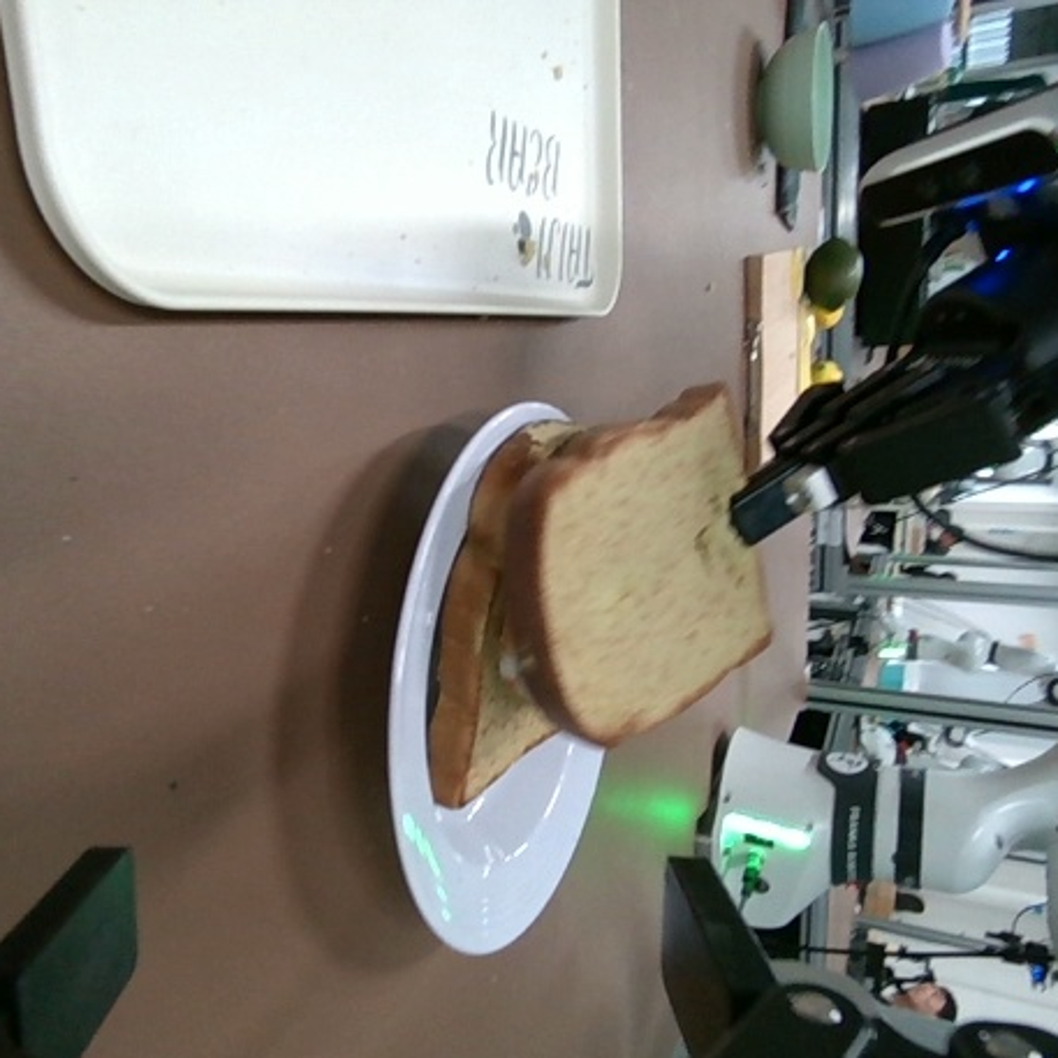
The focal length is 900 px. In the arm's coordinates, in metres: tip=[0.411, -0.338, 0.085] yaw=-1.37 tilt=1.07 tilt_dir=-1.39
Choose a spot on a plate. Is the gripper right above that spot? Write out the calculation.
Plate: at (475, 880)
Where the gripper would land: (64, 816)
Gap right in the image ≈ 0.161 m
Gap up in the image ≈ -0.079 m
Image right, in the arm's axes = (cos(yaw), sin(yaw)) = (cos(-1.37), sin(-1.37)) = (0.199, -0.980)
Image up, in the arm's axes = (-sin(yaw), cos(yaw)) = (0.980, 0.199)
Move = gap right * image right + gap up * image up = 0.161 * (0.199, -0.980) + (-0.079) * (0.980, 0.199) = (-0.045, -0.174) m
Target = tip + move = (0.411, -0.338) + (-0.045, -0.174) = (0.366, -0.512) m
Distance to move = sqrt((-0.045)^2 + (-0.174)^2) = 0.180 m
Lined up (within 0.02 m)? 0.180 >= 0.02, so no
